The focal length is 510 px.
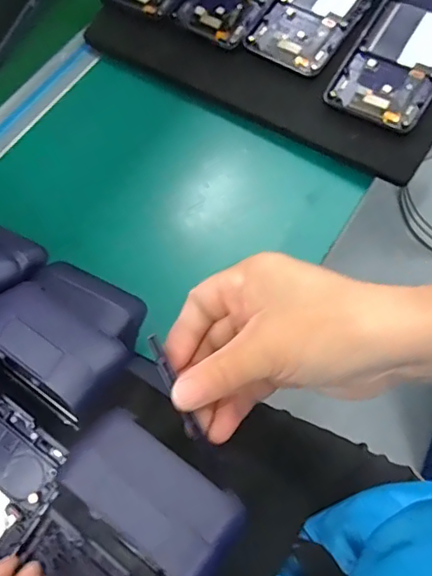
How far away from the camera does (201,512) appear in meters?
0.206

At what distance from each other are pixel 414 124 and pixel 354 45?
0.323 feet

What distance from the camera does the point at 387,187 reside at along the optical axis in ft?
4.347

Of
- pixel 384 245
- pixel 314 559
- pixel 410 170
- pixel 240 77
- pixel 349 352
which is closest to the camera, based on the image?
pixel 349 352

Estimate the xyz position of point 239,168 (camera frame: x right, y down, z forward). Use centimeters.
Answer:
(2.1, -10.5, 46.0)

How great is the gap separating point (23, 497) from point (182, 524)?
0.117 meters

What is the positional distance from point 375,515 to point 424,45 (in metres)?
0.391

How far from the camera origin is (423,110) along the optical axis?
0.430 metres

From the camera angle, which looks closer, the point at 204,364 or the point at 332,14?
the point at 204,364

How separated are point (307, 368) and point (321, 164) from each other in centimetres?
27.5

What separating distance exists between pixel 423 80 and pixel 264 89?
13.4 cm

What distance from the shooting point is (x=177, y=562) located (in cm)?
19.7

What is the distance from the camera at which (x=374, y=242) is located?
1.348 meters

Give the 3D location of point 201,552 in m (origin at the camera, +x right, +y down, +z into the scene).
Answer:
(-0.006, 0.106, 0.199)

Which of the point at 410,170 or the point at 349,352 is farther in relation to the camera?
the point at 410,170

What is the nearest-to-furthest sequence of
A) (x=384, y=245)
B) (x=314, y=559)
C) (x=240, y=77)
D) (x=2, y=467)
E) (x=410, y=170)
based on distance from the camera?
(x=2, y=467) → (x=314, y=559) → (x=410, y=170) → (x=240, y=77) → (x=384, y=245)

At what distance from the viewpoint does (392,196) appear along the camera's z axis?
1321mm

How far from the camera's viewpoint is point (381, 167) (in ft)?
1.417

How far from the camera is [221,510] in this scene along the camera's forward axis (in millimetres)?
208

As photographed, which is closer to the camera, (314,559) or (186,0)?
(314,559)

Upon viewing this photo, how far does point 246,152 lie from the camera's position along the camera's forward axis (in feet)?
1.518

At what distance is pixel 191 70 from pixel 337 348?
0.364m

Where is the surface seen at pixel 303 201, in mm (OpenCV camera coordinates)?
(75, -73, 444)
